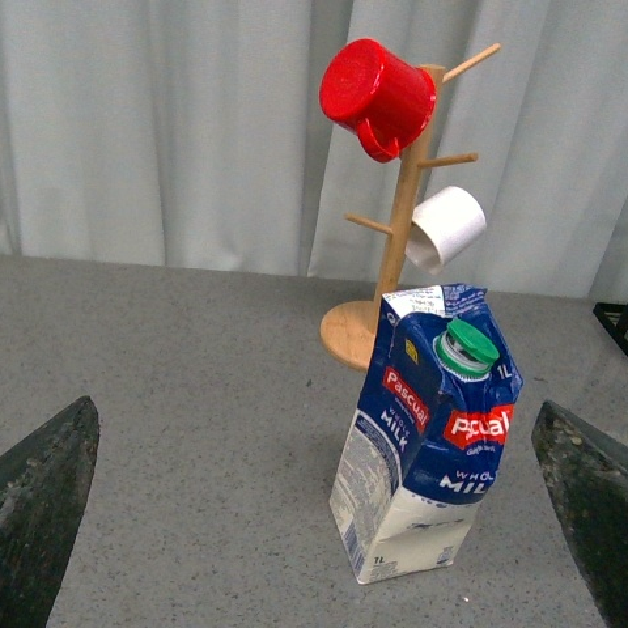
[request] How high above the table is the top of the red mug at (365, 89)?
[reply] about 0.301 meters
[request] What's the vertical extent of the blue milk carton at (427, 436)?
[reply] about 0.201 meters
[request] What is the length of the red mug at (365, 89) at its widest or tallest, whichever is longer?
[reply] about 0.093 meters
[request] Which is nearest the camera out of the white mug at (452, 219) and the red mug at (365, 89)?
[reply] the red mug
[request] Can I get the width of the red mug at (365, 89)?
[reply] about 0.066 meters
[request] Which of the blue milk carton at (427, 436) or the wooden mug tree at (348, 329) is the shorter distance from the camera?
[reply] the blue milk carton
